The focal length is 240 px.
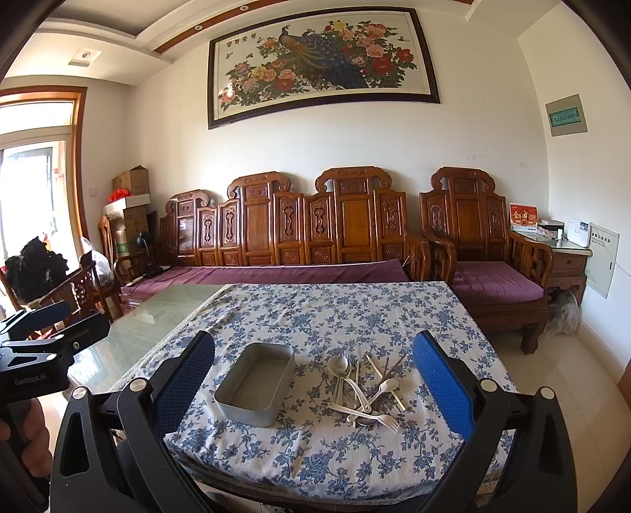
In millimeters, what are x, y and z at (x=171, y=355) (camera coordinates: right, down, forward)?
(-419, 263, 592)

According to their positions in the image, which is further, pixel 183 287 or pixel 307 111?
pixel 307 111

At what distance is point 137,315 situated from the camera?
0.84 m

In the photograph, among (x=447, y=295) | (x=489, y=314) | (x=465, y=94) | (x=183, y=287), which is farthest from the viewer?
(x=465, y=94)

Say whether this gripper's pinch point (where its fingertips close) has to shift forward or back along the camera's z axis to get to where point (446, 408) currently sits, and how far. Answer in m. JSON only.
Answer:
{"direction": "back", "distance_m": 0.057}

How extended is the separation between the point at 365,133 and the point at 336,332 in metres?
1.42

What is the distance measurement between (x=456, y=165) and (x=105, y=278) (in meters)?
2.89

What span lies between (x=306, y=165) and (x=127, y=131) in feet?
7.28

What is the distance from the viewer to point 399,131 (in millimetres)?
1447

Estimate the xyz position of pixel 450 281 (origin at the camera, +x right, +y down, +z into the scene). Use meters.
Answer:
(0.637, 0.069, 1.012)

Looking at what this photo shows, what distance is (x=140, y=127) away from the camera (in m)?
1.77

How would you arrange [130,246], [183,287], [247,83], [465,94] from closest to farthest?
[183,287] → [465,94] → [247,83] → [130,246]

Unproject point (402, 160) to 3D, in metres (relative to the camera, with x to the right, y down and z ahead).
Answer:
(0.618, -0.743, 1.507)

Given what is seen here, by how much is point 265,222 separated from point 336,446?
1596 millimetres

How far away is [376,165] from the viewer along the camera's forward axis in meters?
1.56

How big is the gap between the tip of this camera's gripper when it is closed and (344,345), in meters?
0.53

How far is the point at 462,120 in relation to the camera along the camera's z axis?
129.8 cm

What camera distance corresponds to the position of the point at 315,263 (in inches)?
66.61

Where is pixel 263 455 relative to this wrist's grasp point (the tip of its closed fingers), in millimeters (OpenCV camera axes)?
(-89, 291, 190)

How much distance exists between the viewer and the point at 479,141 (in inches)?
51.75

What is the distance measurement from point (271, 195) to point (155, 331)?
1271 millimetres

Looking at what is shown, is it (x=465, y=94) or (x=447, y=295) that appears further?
(x=465, y=94)

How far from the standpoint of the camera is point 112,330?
710mm

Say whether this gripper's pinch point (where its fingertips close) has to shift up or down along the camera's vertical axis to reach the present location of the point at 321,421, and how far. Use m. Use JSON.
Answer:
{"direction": "down", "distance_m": 0.258}

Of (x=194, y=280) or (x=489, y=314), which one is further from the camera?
(x=194, y=280)

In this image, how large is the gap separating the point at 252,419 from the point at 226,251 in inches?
63.72

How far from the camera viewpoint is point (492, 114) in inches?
47.42
